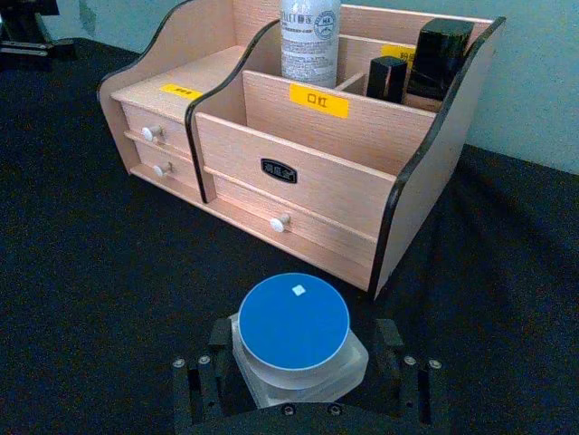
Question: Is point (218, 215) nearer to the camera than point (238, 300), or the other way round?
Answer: point (238, 300)

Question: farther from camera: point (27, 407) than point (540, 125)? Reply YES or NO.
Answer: NO

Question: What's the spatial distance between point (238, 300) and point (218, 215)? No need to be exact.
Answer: approximately 9 cm

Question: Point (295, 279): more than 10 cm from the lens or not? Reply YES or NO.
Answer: YES

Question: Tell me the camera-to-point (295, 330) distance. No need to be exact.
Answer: approximately 16 cm

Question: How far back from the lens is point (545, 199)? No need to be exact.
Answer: approximately 31 cm

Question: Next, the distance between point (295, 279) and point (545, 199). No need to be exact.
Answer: approximately 26 cm

